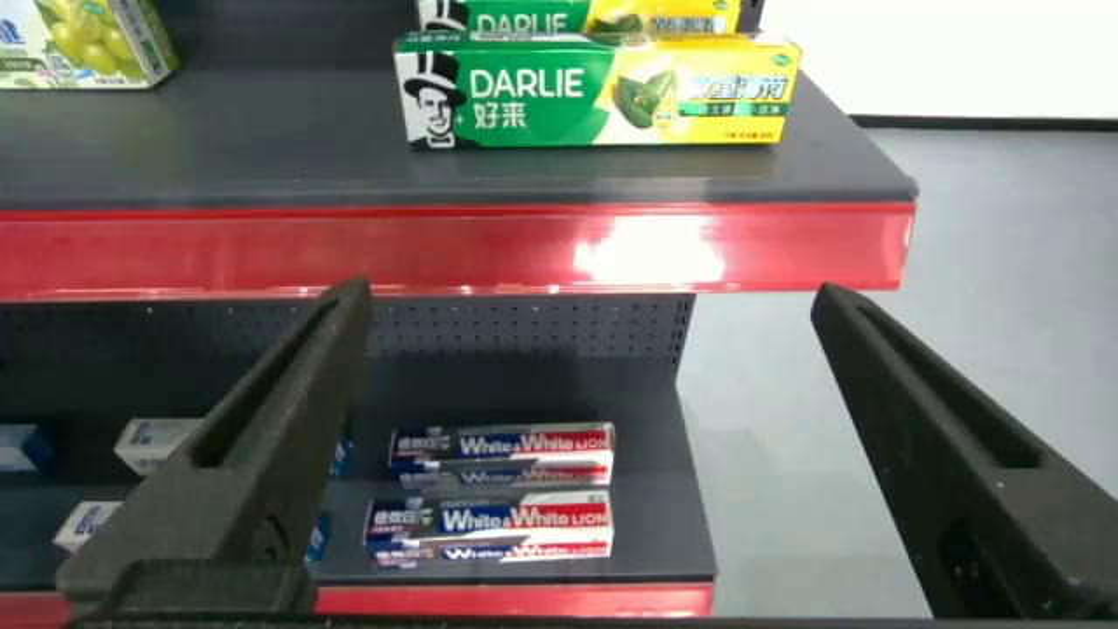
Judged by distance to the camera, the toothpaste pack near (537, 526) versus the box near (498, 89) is farther.
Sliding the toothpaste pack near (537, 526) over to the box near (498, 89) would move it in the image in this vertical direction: up.
